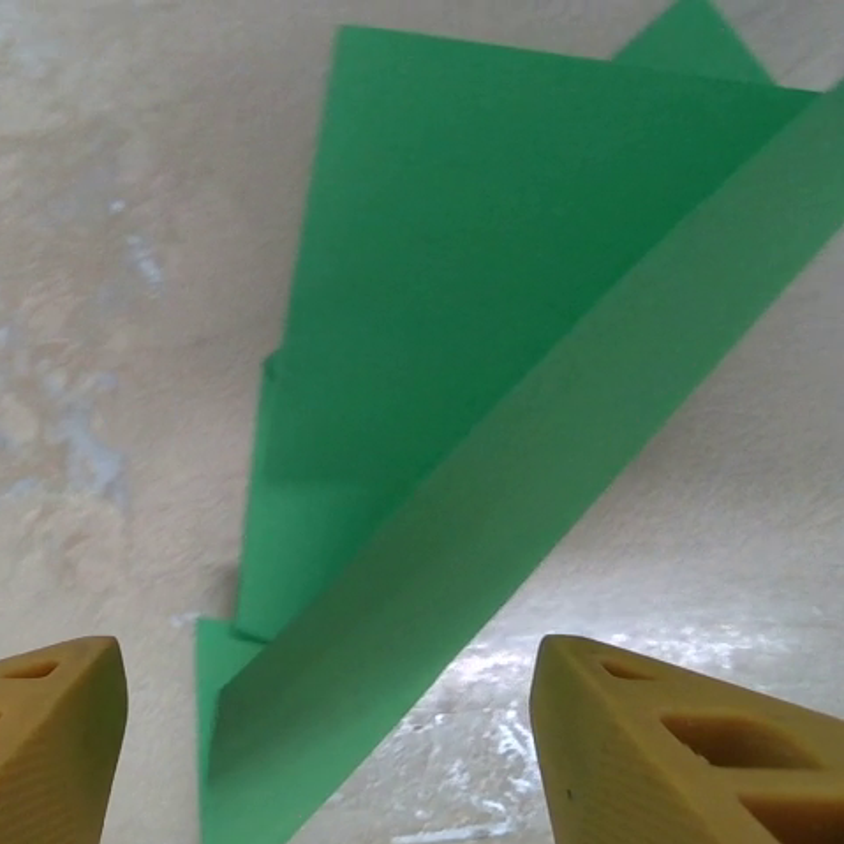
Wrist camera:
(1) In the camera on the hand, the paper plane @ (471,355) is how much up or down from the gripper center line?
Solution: up 3 centimetres
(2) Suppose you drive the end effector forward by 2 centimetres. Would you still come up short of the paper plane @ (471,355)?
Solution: yes
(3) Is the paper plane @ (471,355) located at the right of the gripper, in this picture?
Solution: yes
